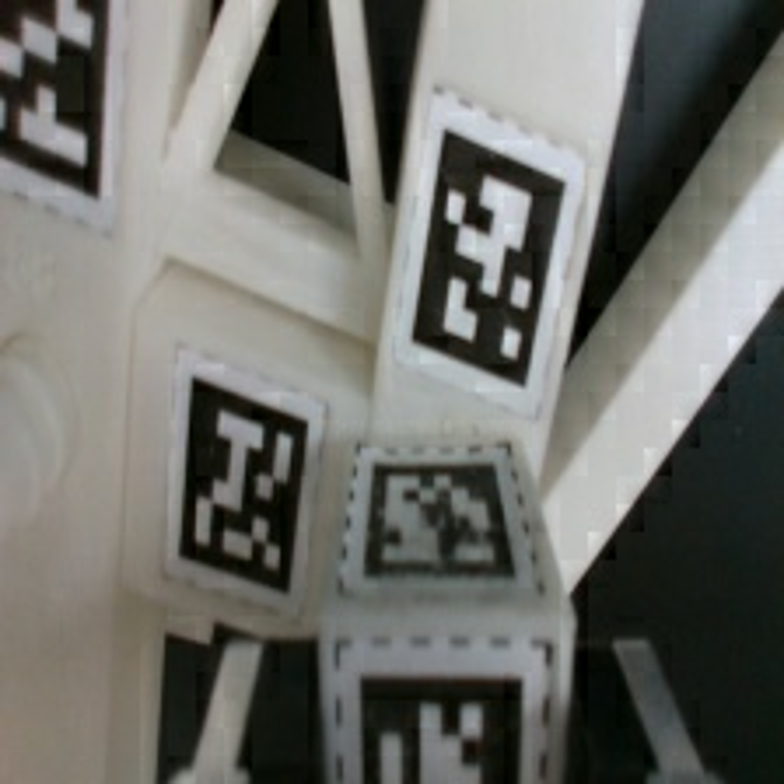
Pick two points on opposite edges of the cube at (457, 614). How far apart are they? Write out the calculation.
Real span: about 3.0 cm
Edges: (323, 614), (572, 614)
Span in pixels = 572 - 323 = 249 px
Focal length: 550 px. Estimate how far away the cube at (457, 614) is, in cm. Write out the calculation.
Distance from the camera = focal length * real span / span in pixels = 550 * 3.0 / 249 = 6.6 cm
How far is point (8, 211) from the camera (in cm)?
8.8
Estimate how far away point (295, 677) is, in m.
0.075
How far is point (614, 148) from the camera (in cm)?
18.3
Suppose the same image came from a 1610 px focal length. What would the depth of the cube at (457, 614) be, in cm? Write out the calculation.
Distance from the camera = focal length * real span / span in pixels = 1610 * 3.0 / 249 = 19.4 cm
